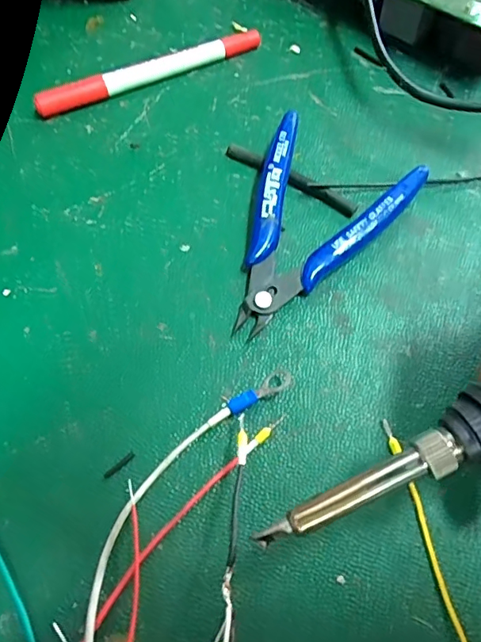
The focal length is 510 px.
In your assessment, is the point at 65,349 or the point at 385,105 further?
the point at 385,105

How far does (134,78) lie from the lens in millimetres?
293

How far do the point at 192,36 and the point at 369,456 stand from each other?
27.4 centimetres

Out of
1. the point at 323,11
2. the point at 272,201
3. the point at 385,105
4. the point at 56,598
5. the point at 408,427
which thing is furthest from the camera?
the point at 323,11

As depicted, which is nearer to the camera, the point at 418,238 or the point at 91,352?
the point at 91,352

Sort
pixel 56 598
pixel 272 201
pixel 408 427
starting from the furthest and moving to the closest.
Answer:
pixel 272 201, pixel 408 427, pixel 56 598

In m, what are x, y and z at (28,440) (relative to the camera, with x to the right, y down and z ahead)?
(-0.082, 0.046, 0.196)

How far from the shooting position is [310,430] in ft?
0.66

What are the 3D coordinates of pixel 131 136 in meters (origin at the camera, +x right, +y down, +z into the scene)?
(-0.059, -0.100, 0.277)

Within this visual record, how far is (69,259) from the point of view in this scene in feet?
0.78

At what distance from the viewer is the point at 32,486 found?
0.615 feet

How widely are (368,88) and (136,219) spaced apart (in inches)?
6.36

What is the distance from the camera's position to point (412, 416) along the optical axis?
0.20 m

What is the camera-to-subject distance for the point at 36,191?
25.6 centimetres

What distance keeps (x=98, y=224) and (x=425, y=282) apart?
6.21 inches

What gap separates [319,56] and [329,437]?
23.9cm

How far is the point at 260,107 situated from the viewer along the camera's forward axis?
29.1 cm

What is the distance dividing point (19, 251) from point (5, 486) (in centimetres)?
10.8

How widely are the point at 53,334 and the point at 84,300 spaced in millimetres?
20

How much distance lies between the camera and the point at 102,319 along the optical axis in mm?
222

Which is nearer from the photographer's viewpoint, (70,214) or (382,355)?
(382,355)

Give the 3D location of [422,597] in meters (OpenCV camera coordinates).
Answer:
(0.062, 0.094, 0.172)

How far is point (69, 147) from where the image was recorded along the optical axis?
10.71 inches
